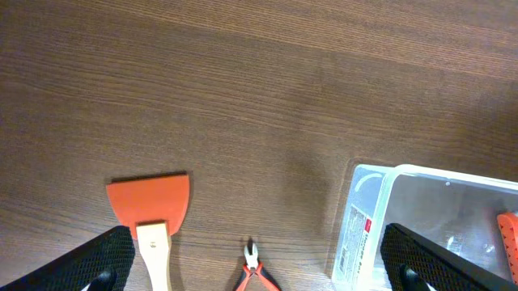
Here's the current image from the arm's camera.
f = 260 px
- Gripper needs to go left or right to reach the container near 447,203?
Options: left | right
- right
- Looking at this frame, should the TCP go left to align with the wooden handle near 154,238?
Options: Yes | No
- Yes
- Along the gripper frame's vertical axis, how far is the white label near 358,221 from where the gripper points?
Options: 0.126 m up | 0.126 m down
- 0.126 m down
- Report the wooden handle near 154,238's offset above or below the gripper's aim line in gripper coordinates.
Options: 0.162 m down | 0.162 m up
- 0.162 m down
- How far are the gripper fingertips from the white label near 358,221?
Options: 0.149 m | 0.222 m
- 0.222 m
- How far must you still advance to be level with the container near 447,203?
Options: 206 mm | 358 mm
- 206 mm
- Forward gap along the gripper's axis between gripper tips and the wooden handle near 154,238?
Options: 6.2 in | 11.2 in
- 6.2 in
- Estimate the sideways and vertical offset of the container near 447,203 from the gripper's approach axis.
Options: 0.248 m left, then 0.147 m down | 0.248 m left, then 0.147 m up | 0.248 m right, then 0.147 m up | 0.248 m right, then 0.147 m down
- 0.248 m right, then 0.147 m down
